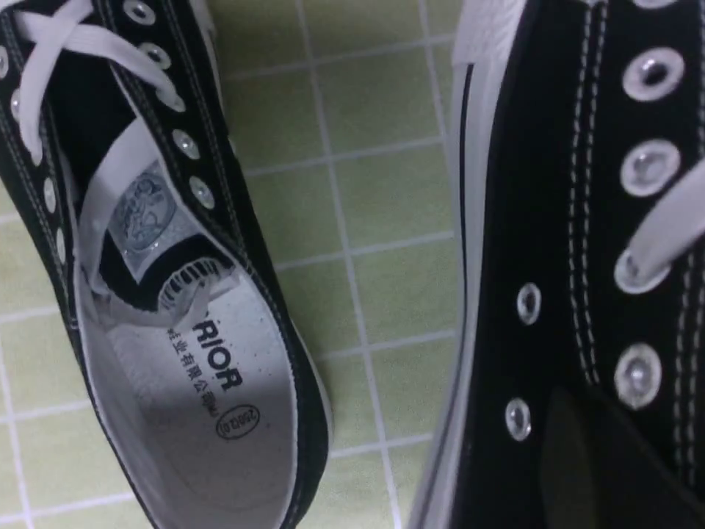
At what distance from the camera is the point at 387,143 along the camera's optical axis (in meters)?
0.272

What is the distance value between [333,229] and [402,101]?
59 millimetres

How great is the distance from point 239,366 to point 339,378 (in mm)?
43

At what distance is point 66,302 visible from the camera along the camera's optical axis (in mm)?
199

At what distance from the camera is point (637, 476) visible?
0.285 feet

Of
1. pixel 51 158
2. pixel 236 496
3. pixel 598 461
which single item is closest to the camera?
pixel 598 461

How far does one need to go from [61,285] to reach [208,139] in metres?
0.063

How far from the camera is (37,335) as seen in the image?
0.873ft

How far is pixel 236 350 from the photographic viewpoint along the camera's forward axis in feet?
0.820

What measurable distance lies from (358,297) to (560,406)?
0.540 ft

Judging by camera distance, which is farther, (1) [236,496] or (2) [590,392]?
(1) [236,496]

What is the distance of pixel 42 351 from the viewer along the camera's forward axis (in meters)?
0.266

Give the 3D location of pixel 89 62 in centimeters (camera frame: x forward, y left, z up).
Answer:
(19.8, 7.8, 6.0)

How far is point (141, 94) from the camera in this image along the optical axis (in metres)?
0.191

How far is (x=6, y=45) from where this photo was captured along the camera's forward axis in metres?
0.209

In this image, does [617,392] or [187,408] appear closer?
[617,392]

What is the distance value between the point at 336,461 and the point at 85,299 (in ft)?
0.399

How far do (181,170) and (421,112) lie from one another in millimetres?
124

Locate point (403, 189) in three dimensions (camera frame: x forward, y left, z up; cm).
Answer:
(27.1, -2.1, 3.0)

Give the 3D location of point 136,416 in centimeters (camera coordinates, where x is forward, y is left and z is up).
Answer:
(23.7, 7.8, -5.5)

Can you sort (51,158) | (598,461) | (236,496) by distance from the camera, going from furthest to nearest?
(236,496)
(51,158)
(598,461)

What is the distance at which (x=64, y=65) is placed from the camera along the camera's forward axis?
20.1 cm

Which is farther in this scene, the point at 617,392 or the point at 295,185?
the point at 295,185
